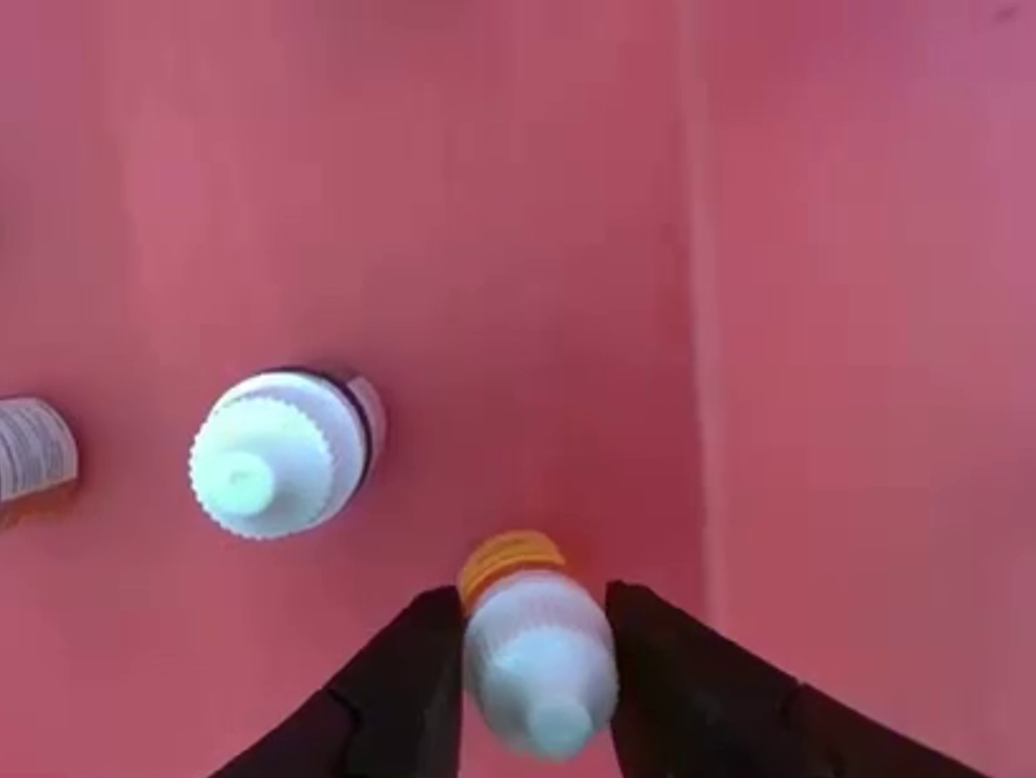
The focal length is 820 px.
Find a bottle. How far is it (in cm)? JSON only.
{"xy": [525, 660], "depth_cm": 8.4}
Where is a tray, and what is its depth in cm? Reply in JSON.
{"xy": [849, 302], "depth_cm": 11.7}
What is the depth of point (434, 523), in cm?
12.3
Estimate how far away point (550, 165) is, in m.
0.115
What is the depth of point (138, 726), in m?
0.130
